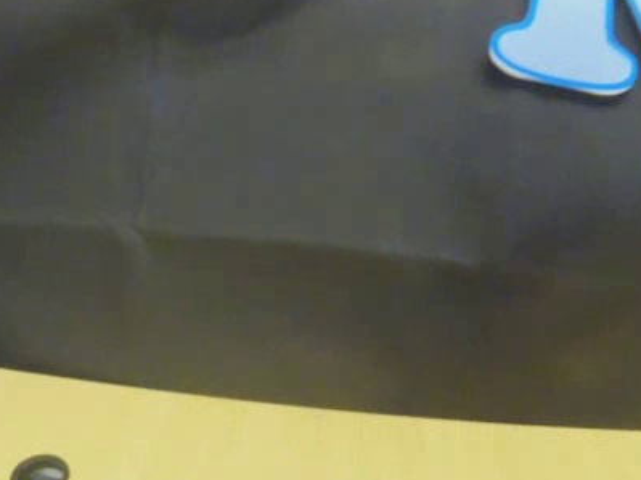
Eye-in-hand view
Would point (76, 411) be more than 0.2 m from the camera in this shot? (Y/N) Y
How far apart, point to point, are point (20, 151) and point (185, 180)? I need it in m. 0.218 m
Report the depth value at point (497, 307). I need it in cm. 45.2 cm
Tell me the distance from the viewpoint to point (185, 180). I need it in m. 0.476 m
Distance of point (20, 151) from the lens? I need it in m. 0.501 m
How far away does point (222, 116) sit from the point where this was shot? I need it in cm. 45.8 cm
